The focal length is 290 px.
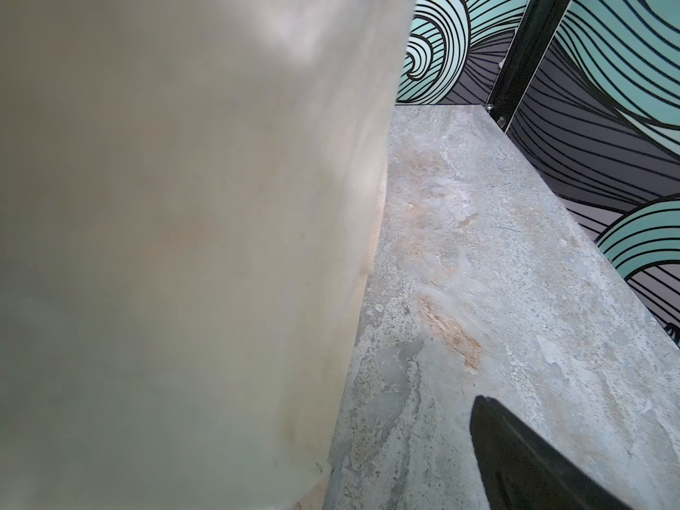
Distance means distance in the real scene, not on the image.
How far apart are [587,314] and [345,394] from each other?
18.7 cm

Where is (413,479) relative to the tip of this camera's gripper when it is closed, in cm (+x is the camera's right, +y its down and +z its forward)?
(4.1, 5.9, 5.5)

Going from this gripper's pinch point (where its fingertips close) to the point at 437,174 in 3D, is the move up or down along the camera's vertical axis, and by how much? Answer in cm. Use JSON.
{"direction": "up", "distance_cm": 13.0}

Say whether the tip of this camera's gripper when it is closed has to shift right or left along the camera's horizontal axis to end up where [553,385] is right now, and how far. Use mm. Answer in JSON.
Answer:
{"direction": "right", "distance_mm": 135}

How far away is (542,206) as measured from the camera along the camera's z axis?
0.29m

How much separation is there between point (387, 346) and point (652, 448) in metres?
0.15

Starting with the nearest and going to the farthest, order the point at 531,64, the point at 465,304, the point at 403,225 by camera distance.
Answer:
the point at 465,304, the point at 403,225, the point at 531,64

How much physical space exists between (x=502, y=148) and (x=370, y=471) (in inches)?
14.01

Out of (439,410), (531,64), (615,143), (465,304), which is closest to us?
(439,410)

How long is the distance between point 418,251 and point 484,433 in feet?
0.52

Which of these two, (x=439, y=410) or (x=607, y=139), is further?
(x=607, y=139)

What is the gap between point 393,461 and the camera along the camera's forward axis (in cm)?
15.5

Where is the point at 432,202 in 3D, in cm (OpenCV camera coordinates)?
(8.9, -4.8, 28.1)

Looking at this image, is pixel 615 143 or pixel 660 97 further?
pixel 615 143

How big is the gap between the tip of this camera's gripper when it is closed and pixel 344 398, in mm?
81

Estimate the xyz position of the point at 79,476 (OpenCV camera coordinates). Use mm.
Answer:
(-126, 100, 134)

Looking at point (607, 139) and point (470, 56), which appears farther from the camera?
point (470, 56)

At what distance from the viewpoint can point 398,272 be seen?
0.749ft

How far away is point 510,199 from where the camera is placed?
293 mm

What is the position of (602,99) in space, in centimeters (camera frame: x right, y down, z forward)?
(27.9, -15.6, 31.6)

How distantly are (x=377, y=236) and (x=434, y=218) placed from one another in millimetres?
60

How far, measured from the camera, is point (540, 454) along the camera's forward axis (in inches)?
2.87

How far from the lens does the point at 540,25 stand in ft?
1.18

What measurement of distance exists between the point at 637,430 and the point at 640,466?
1.9cm

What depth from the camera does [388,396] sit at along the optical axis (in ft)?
0.57

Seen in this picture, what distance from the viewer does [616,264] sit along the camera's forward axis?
31.2 centimetres

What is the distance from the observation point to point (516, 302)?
21.9cm
